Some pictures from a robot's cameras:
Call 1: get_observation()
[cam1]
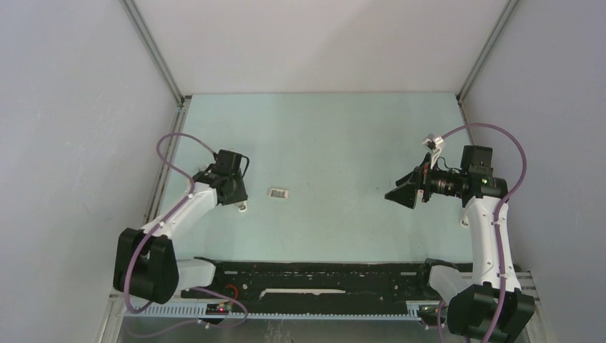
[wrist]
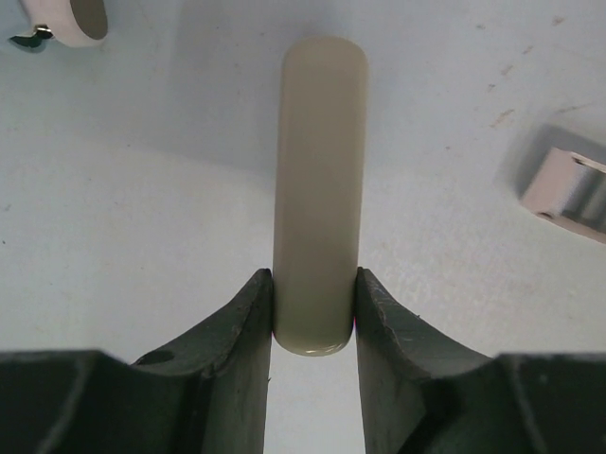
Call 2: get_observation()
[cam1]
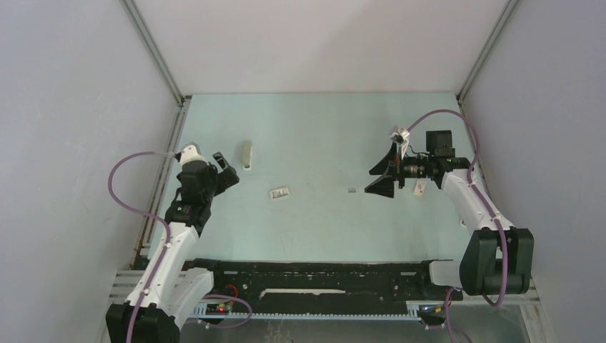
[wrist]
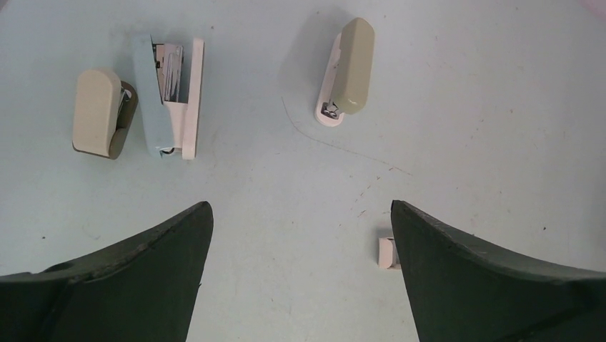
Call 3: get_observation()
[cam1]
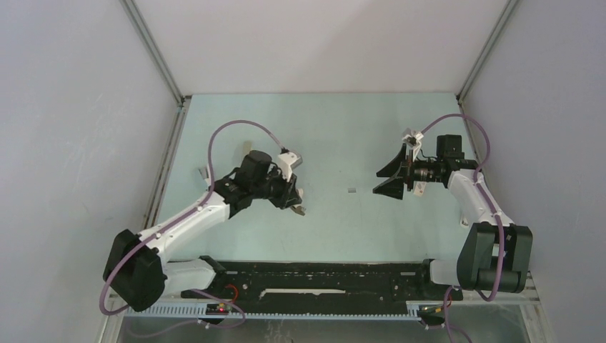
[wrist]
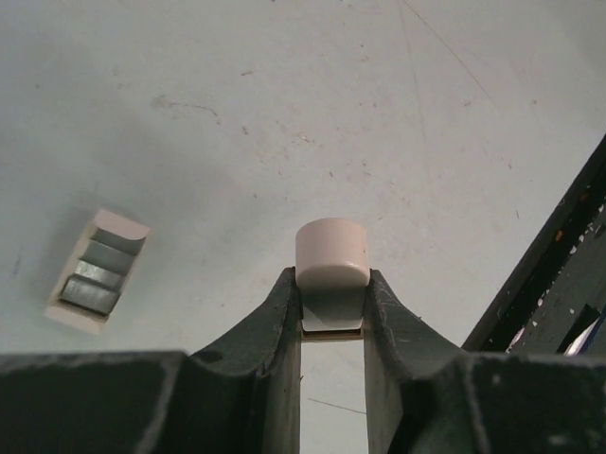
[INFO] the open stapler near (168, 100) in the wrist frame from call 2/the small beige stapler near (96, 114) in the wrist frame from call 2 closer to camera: small beige stapler
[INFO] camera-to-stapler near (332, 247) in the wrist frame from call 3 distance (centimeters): 12.1
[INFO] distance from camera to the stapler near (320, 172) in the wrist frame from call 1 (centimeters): 13.1
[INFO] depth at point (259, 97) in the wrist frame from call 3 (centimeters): 26.7
